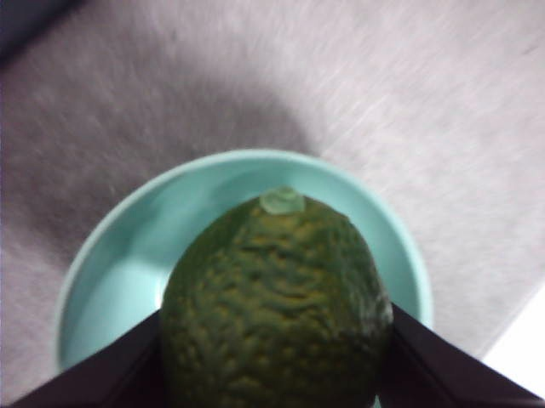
Prompt: Given 3 cm, is the point at (x=243, y=380) nearer the camera than that? Answer yes or no.
Response: no

Prompt: For this image, determine the depth of the point at (x=295, y=141).
Response: 18.1 cm

Prompt: Can you tell how far the point at (x=225, y=209) is from the camera?
Response: 16.3 cm

Prompt: Checking: how far is the point at (x=263, y=162) from my camera right now?
Response: 15.6 cm

Prompt: How far off is the point at (x=472, y=371) from whoever took this picture?
Response: 7.5 cm

